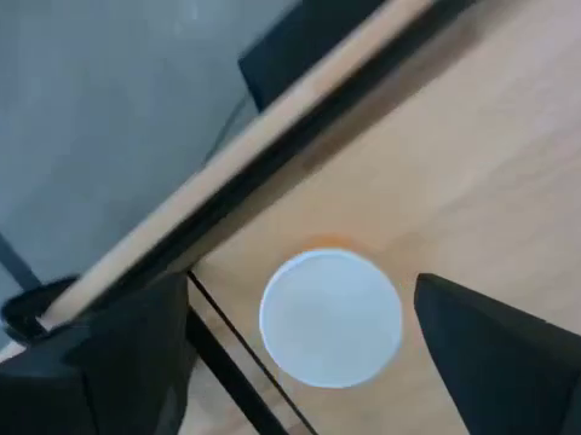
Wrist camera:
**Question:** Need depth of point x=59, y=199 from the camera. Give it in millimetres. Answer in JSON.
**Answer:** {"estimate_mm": 948}

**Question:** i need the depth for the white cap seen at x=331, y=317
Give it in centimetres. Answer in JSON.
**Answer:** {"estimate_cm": 12.6}

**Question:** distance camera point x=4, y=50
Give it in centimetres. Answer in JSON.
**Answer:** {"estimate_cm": 92.7}

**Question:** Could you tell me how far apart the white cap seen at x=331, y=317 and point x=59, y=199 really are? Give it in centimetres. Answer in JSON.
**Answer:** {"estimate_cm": 101.6}

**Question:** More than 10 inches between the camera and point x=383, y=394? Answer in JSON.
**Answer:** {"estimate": false}

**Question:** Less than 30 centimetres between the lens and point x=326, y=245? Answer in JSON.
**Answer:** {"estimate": true}

